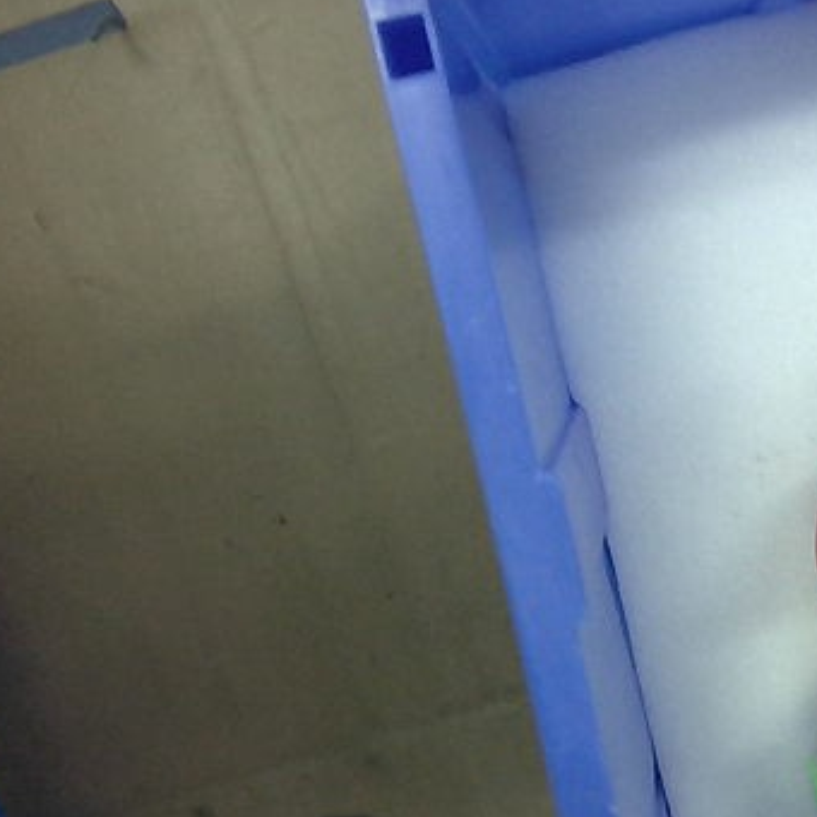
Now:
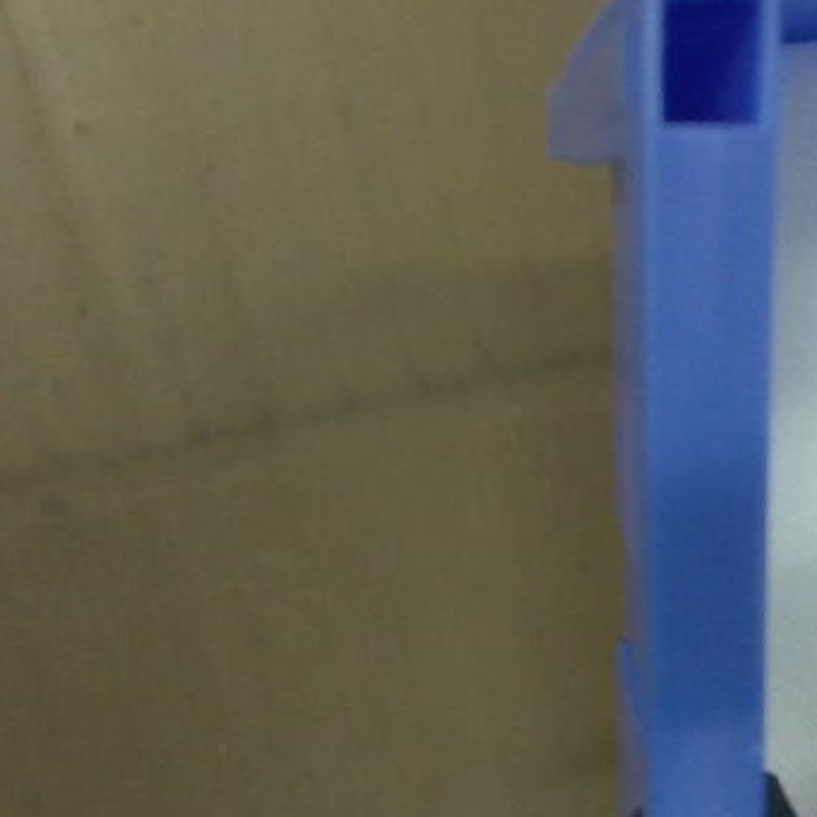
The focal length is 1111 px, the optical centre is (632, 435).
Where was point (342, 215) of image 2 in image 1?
hidden
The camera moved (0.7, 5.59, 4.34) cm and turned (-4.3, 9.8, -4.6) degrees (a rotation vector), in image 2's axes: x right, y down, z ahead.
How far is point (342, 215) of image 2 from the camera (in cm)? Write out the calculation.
Match in image 1: hidden, so can't triangulate
Depth by eye ≈ 29.5 cm
